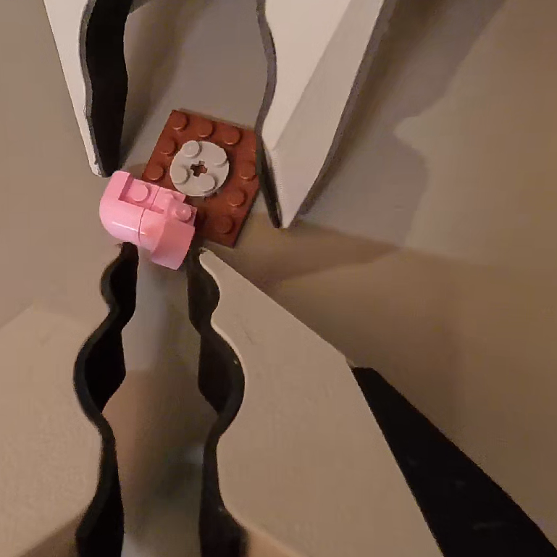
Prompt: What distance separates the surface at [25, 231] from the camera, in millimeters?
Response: I'd say 161 mm.

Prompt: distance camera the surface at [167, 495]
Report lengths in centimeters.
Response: The surface at [167, 495] sits about 13.8 cm away.

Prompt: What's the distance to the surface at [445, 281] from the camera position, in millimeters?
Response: Maybe 153 mm.

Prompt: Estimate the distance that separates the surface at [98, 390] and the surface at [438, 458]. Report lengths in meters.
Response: Estimated: 0.054 m.

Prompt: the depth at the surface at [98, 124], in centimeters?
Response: About 14.7 cm from the camera.

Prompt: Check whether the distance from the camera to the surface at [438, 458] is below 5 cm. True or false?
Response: False.

